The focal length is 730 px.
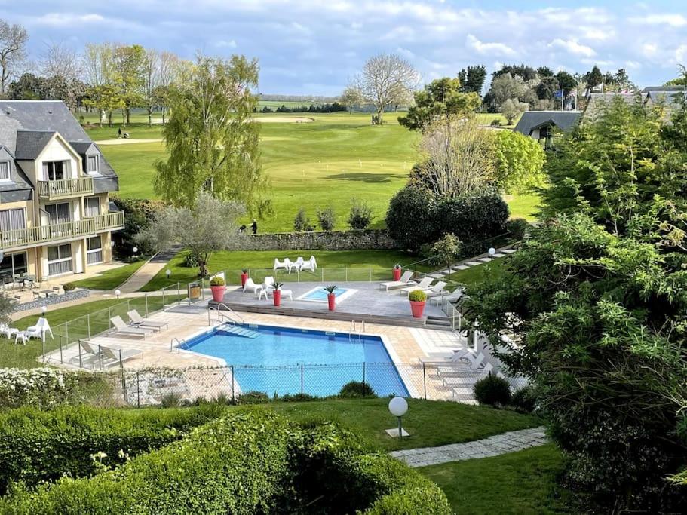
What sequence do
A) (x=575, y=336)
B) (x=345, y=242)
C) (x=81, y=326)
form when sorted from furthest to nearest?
(x=345, y=242), (x=81, y=326), (x=575, y=336)

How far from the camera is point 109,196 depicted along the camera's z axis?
4856 centimetres

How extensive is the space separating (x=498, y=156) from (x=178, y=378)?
33.7m

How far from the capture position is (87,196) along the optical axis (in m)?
41.2

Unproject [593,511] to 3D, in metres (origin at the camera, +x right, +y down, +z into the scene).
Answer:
(4.04, 4.10, 11.77)

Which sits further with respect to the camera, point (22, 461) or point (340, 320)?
point (340, 320)

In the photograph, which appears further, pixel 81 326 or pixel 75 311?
pixel 75 311

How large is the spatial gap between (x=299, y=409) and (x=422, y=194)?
950 inches

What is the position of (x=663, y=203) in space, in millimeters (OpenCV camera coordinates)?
(5905, -986, 13453)

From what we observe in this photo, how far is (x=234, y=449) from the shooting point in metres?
11.3

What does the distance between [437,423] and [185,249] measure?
84.5ft

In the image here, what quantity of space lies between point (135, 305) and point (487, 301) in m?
17.8

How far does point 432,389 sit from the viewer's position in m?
21.9

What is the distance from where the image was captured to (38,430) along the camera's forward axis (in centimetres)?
1316

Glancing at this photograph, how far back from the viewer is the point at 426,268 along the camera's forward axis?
38.2 metres

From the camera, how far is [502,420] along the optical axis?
60.1 feet

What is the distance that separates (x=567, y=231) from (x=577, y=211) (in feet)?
11.8

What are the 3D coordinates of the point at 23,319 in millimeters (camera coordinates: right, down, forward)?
(-13540, 2619, 30922)

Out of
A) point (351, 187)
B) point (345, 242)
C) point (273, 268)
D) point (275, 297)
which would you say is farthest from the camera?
point (351, 187)

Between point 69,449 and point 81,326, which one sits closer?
point 69,449

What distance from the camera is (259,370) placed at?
22.1 metres

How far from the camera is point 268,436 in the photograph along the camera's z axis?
11750 mm

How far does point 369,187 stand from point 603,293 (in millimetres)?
48278
